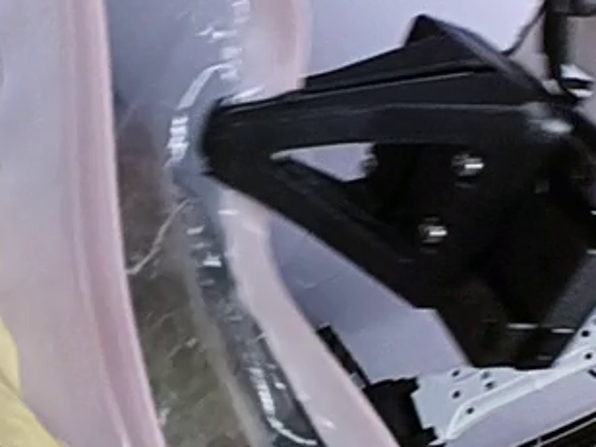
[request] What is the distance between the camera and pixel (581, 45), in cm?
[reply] 16.3
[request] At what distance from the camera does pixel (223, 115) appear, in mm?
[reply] 151
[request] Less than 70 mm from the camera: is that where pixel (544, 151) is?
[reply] no
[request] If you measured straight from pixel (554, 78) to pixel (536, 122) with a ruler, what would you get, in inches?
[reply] 0.8
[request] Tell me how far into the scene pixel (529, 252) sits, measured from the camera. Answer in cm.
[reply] 16.9
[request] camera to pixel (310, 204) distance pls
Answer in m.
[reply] 0.162
